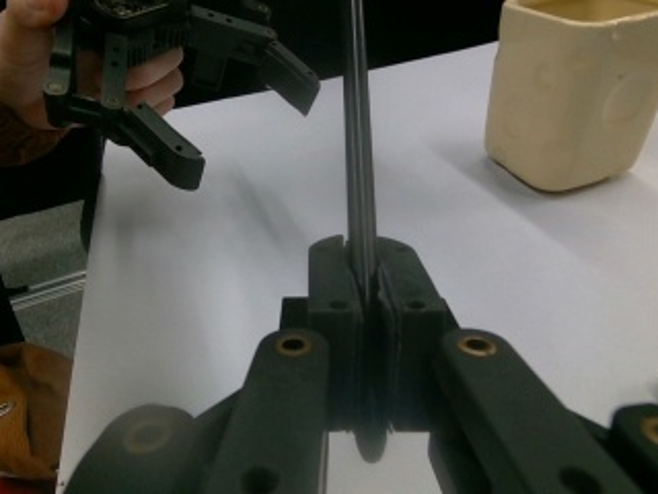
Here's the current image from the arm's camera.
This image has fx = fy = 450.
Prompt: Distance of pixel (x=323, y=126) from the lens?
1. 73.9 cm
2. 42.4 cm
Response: 2

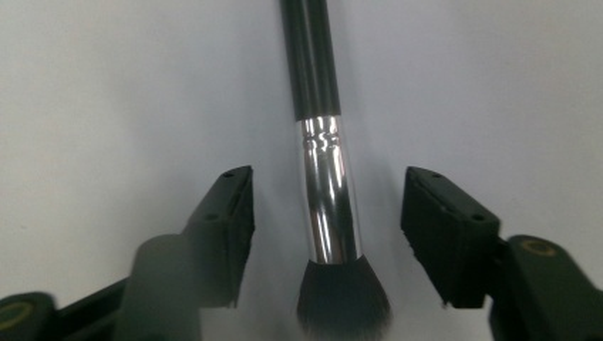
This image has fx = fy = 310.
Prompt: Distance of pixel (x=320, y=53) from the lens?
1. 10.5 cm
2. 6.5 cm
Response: 1

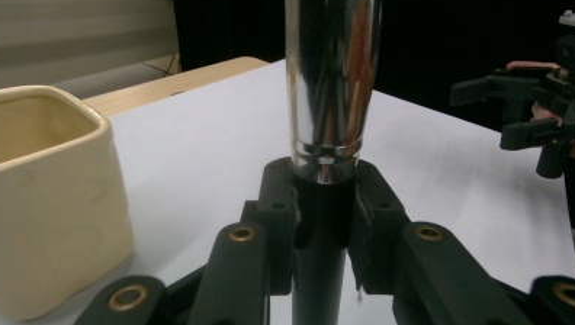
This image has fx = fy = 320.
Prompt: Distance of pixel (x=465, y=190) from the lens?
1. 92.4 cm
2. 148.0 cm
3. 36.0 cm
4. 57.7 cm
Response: 3

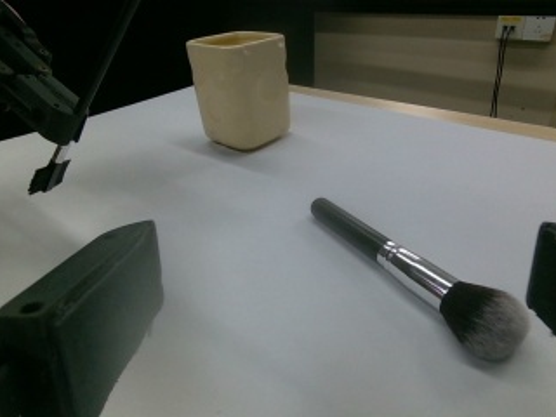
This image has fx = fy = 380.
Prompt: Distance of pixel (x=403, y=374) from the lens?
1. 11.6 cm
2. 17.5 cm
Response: 2

